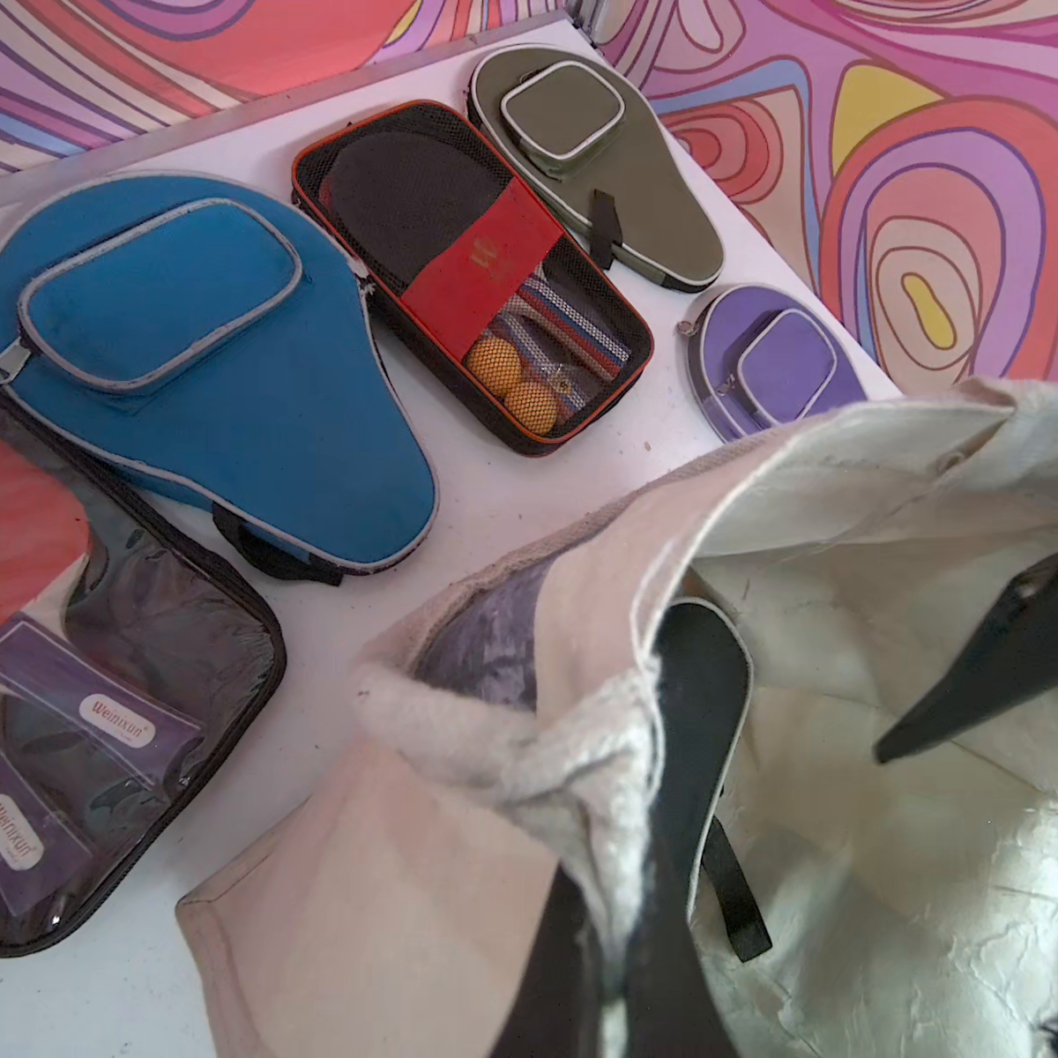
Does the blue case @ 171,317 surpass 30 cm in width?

No

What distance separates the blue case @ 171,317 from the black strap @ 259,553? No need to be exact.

14 cm

